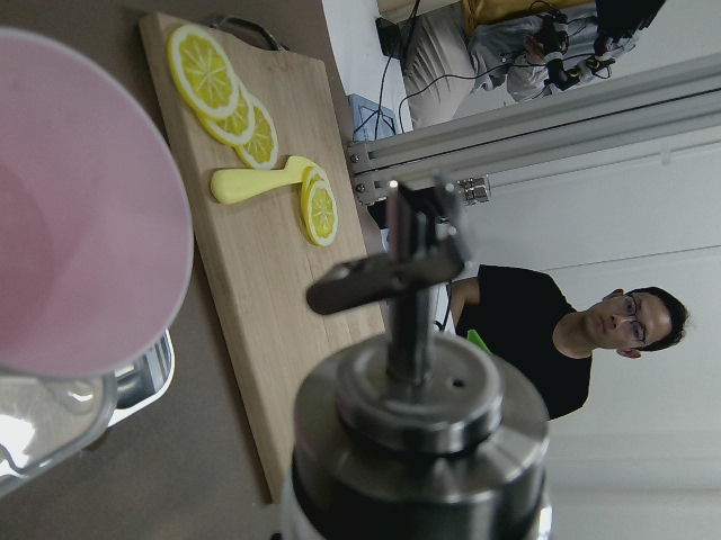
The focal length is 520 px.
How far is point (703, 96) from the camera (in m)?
0.455
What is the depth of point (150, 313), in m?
0.140
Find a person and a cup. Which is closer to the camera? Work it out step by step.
Person: at (587, 339), depth ≈ 150.6 cm
Cup: at (69, 225), depth ≈ 16.2 cm
Comparison: 16.2 < 150.6
Answer: cup
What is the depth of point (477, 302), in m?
1.647
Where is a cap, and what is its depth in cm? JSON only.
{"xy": [410, 406], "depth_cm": 16.8}
